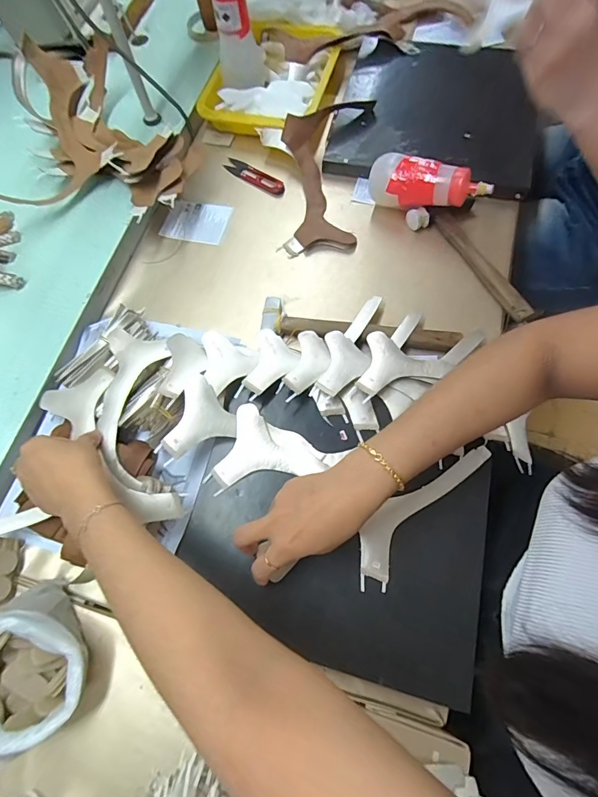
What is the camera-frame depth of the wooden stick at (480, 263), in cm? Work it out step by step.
Opposite edges: (433, 212), (526, 321)
Actual span across the view ≈ 19.1 cm
Span in pixels = √((526 - 433)² + (321 - 212)²) = 143 px
Focal length ≈ 410 px
Distance from the camera = focal length × actual span / span in pixels = 410 × 19.1 / 143 = 54.8 cm
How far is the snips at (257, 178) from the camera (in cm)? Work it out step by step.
Opposite edges: (225, 164), (283, 194)
Actual span across the view ≈ 10.4 cm
Span in pixels = √((283 - 225)² + (194 - 164)²) = 65 px
Distance from the camera = focal length × actual span / span in pixels = 410 × 10.4 / 65 = 65.6 cm
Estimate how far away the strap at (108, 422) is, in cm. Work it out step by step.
Opposite edges: (126, 332), (143, 522)
Actual span across the view ≈ 22.2 cm
Span in pixels = √((143 - 126)² + (522 - 332)²) = 191 px
Distance from the camera = focal length × actual span / span in pixels = 410 × 22.2 / 191 = 47.7 cm
